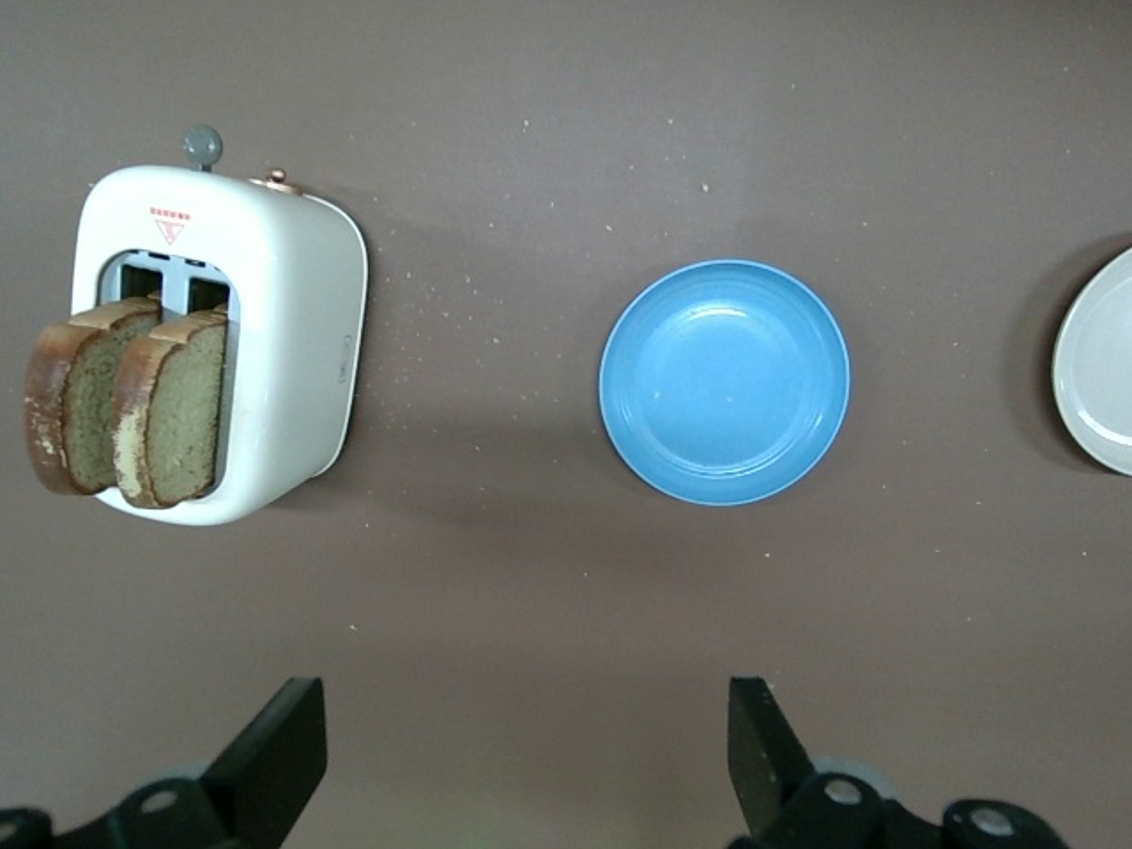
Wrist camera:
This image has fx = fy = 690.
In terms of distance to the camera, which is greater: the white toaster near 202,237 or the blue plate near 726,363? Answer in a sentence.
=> Looking at the white toaster near 202,237 and the blue plate near 726,363, the one further back is the blue plate.
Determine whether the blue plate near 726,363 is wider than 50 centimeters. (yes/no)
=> no
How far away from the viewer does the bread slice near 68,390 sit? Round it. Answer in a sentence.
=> The distance from the camera to the bread slice near 68,390 is 35 centimeters.
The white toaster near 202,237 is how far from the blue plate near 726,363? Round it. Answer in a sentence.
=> distance from the blue plate near 726,363 to the white toaster near 202,237 is roughly 38 centimeters
